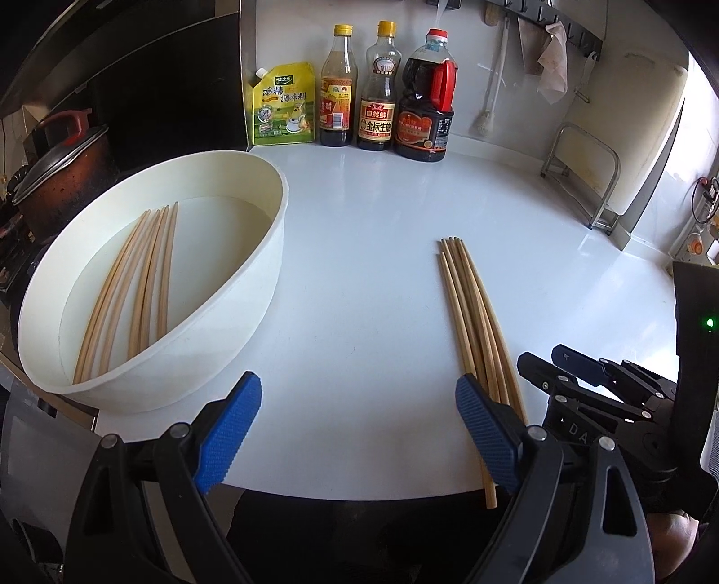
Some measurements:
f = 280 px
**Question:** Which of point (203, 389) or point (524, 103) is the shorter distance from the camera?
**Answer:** point (203, 389)

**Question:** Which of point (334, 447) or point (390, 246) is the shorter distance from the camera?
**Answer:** point (334, 447)

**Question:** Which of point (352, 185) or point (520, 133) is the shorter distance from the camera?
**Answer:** point (352, 185)

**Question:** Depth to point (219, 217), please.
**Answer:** 25.8 centimeters

